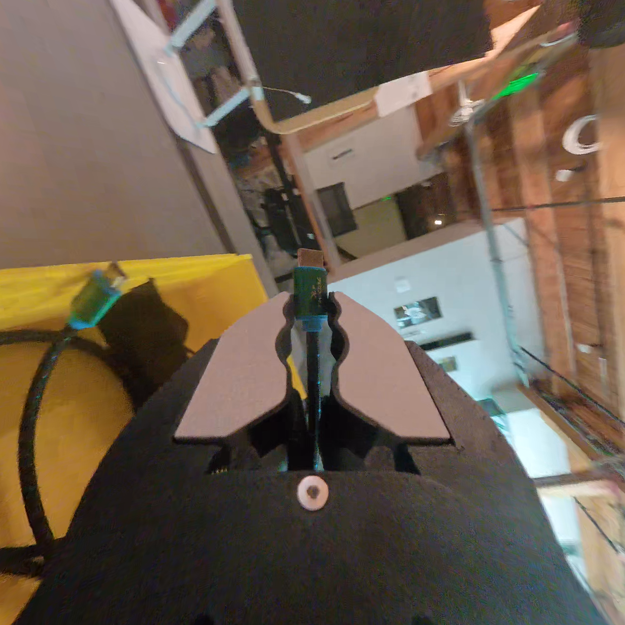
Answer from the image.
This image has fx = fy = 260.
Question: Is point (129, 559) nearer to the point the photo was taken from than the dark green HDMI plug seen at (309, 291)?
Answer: yes

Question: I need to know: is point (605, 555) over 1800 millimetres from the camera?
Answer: yes

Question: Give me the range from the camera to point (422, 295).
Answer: Close to 4720 millimetres.

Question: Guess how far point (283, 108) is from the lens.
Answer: That's 458 millimetres.

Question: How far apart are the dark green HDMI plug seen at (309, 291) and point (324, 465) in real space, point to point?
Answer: Roughly 79 millimetres.

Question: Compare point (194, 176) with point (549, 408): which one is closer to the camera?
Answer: Point (194, 176) is closest.

